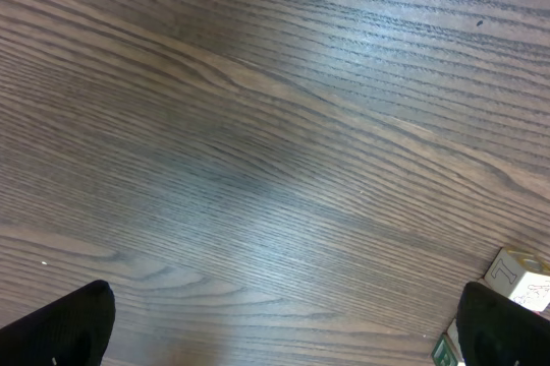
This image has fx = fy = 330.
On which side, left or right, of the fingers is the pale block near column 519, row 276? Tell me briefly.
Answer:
I'm going with right.
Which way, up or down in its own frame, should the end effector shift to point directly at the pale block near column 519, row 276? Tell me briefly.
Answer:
You'd move down.
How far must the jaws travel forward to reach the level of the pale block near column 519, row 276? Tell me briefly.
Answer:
Estimated 4.2 inches.
